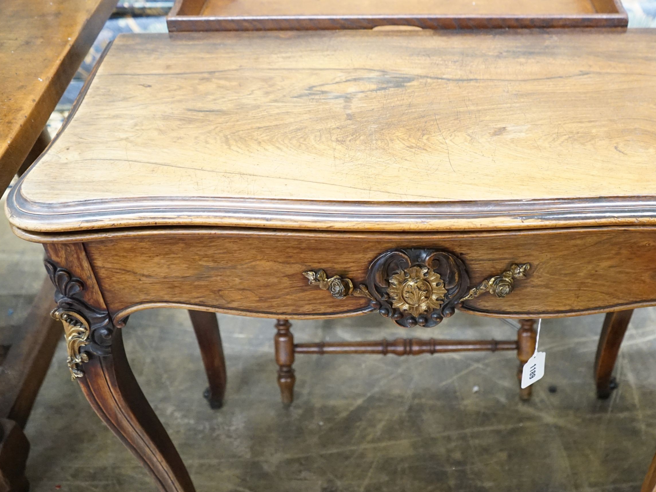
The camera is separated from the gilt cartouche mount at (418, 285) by 45.5 in.
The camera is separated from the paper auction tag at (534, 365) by 54.0 in.
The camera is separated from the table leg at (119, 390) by 49.6 in.
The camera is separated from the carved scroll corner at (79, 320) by 46.4 in.
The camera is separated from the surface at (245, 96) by 49.9 in.
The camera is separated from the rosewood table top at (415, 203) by 42.9 in.
